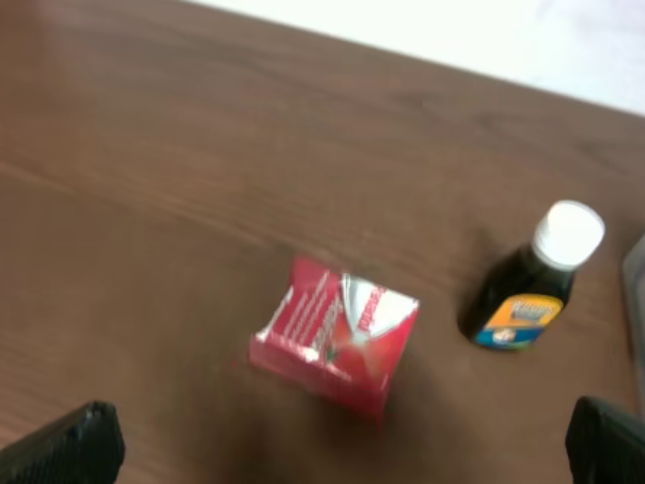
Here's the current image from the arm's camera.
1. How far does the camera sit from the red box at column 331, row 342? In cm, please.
27.0 centimetres
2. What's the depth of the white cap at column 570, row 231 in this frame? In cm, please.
24.0 centimetres
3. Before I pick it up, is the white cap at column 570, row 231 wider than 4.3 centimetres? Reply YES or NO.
NO
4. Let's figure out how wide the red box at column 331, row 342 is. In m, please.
0.076 metres
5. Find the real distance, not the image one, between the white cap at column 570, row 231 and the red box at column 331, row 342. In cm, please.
14.0 centimetres
